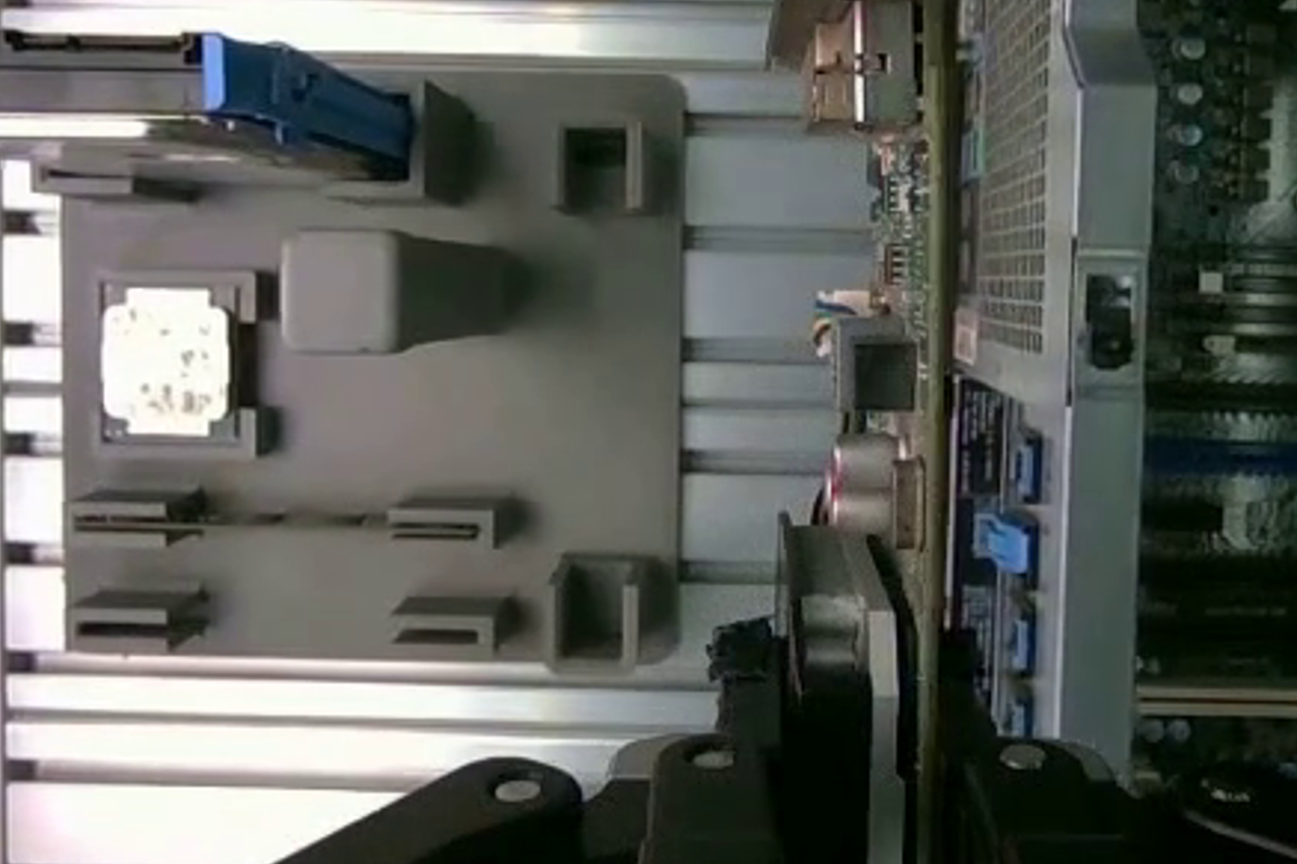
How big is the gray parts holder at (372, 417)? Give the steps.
Actual size ~ 21.6 cm
Edges: (67, 362), (678, 372)
Apparent size = sqrt((678 - 67)**2 + (372 - 362)**2) = 611 px
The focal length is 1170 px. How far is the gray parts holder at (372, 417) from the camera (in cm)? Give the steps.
Depth = focal length * actual size / apparent size = 1170 * 21.6 / 611 = 41.4 cm
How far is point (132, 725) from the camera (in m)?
0.43
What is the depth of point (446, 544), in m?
0.42
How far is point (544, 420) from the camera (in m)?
0.41
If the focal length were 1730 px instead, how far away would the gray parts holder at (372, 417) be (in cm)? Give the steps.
Depth = focal length * actual size / apparent size = 1730 * 21.6 / 611 = 61.2 cm
